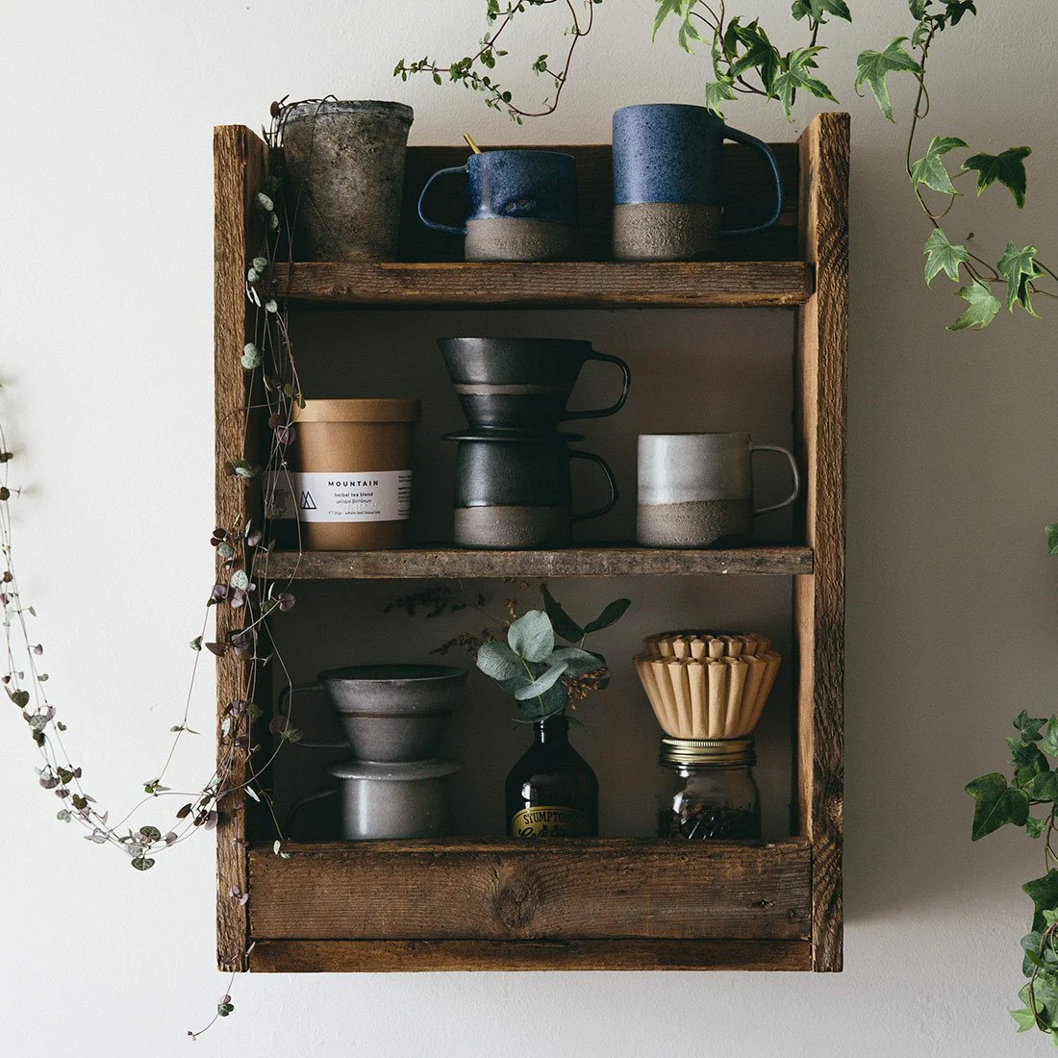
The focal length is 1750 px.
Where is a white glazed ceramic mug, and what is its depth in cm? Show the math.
Pixel: (699, 489)
Opposite edges: (641, 501), (796, 467)
Span in the image = √((796 - 641)² + (501 - 467)²) = 159 px
Real span ≈ 11.8 cm
Distance from the camera = focal length × real span / span in the image = 1750 × 11.8 / 159 = 129.9 cm
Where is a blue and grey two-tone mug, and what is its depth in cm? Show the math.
Pixel: (675, 183)
Opposite edges: (673, 260), (677, 103)
Span in the image = √((677 - 673)² + (260 - 103)²) = 157 px
Real span ≈ 11.4 cm
Distance from the camera = focal length × real span / span in the image = 1750 × 11.4 / 157 = 127.1 cm
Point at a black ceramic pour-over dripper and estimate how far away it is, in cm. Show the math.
Pixel: (521, 380)
Opposite edges: (450, 376), (627, 389)
Span in the image = √((627 - 450)² + (389 - 376)²) = 177 px
Real span ≈ 13.1 cm
Distance from the camera = focal length × real span / span in the image = 1750 × 13.1 / 177 = 129.5 cm
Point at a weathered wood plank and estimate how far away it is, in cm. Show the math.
Pixel: (820, 526)
Opposite edges: (820, 964), (833, 113)
Span in the image = √((833 - 820)² + (964 - 113)²) = 851 px
Real span ≈ 61.4 cm
Distance from the camera = focal length × real span / span in the image = 1750 × 61.4 / 851 = 126.3 cm
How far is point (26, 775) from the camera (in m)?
1.431
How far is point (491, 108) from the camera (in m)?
1.398
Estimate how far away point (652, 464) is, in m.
1.299
